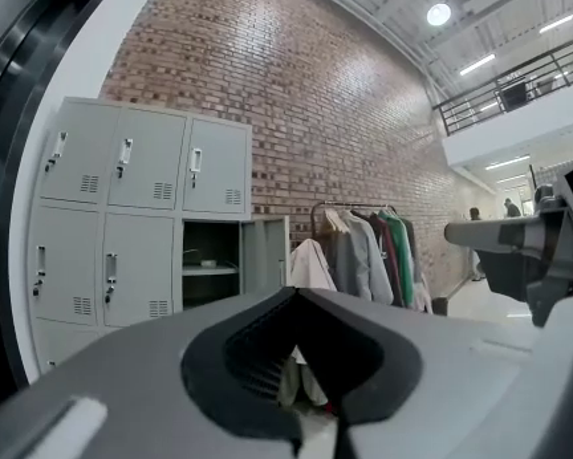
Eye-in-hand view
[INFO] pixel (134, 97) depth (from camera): 0.86 m.
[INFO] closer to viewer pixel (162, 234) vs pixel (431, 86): Pixel (162, 234).
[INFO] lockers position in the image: (137, 222)
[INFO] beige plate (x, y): Not found.
